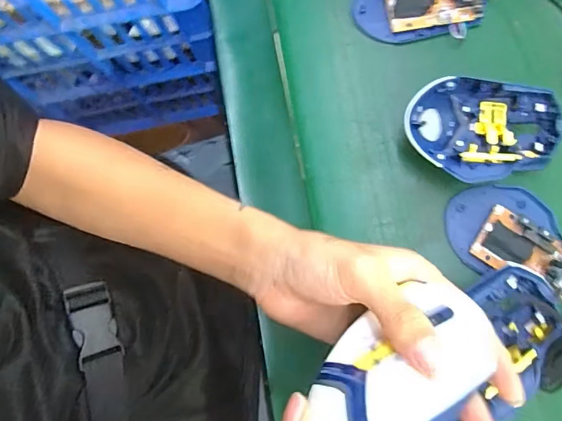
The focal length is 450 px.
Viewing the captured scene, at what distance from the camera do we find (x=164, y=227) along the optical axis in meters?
0.307

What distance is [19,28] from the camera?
1.384 feet

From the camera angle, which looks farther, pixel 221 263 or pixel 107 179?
pixel 107 179

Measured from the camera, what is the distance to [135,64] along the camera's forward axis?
20.69 inches

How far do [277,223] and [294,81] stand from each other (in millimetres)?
150

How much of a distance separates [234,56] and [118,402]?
281 mm

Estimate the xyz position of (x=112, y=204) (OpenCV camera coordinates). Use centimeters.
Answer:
(-11.0, -0.5, 31.9)

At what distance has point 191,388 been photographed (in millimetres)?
382

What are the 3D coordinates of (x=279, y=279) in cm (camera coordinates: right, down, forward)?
(0.0, 3.9, 26.2)

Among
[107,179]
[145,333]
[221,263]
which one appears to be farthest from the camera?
[145,333]

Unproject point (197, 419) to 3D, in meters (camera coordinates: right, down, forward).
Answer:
(-0.064, 0.166, 0.380)

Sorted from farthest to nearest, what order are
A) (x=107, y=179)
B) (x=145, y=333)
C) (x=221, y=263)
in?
(x=145, y=333)
(x=107, y=179)
(x=221, y=263)

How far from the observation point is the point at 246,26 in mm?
386

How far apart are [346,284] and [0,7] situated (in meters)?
0.375

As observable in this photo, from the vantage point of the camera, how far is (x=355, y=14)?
37.4 cm

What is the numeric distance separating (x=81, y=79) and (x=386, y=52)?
1.148 feet

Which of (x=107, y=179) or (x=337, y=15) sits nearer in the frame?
(x=107, y=179)

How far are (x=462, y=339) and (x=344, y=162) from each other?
0.185m

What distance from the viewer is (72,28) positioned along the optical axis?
42.5 centimetres

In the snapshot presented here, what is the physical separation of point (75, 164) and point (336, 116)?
0.192 m

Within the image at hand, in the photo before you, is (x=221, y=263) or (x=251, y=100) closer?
(x=221, y=263)

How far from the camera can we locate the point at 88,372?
0.338m

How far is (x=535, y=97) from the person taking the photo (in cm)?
31.7
